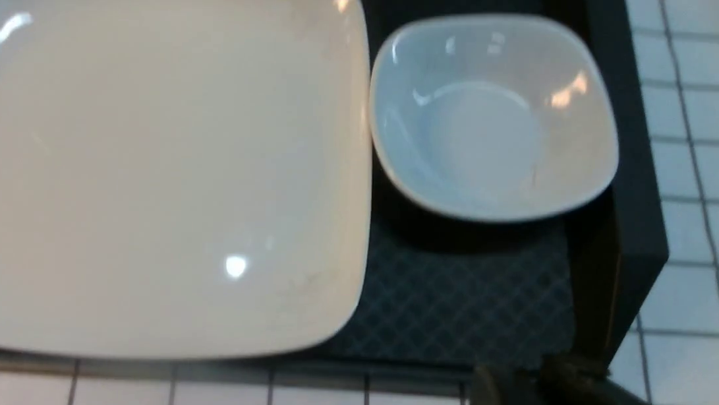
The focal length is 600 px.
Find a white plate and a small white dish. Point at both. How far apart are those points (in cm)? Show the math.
White plate: pixel (126, 215), depth ≈ 32.1 cm
Small white dish: pixel (491, 116), depth ≈ 34.4 cm
Offset across the image ≈ 21.1 cm
Depth offset = 34.4 − 32.1 = 2.3 cm
Total distance = √(offset across the image² + depth offset²) = √(21.1² + 2.3²) = 21.2 cm
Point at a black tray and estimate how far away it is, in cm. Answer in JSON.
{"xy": [486, 294], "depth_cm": 31.4}
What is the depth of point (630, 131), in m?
0.32
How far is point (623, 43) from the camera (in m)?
0.34
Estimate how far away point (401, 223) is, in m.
0.33
